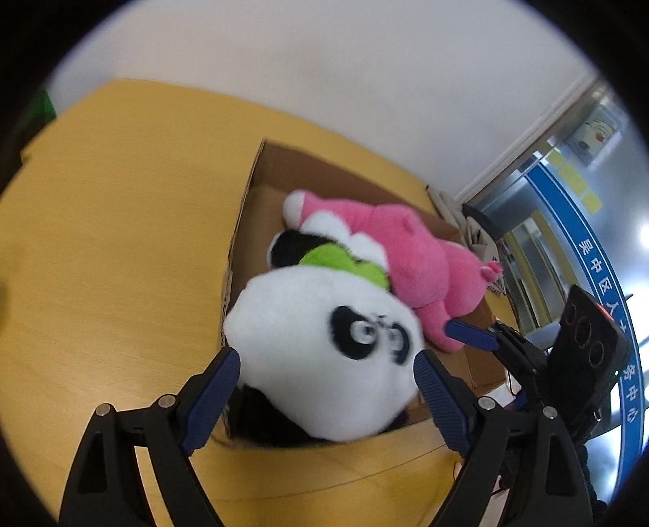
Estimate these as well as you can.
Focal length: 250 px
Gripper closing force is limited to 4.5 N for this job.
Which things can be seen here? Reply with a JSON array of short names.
["panda plush", "pink plush", "cardboard box", "wooden table", "gripper fingers", "black device with round lenses", "grey cloth-like item", "white wall", "blue strip with white Chinese characters"]
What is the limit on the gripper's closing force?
4.5 N
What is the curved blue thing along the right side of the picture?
It is a blue strip with white Chinese characters on it.
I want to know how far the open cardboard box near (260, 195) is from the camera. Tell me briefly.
The range from the camera to the open cardboard box near (260, 195) is 349 millimetres.
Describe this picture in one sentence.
A wrist or gripper camera looks down at a panda plush and a pink plush in an open cardboard box on a light wooden table, with black and blue gripper fingers at the lower edge.
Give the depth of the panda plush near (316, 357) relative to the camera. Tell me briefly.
The estimated depth of the panda plush near (316, 357) from the camera is 137 millimetres.
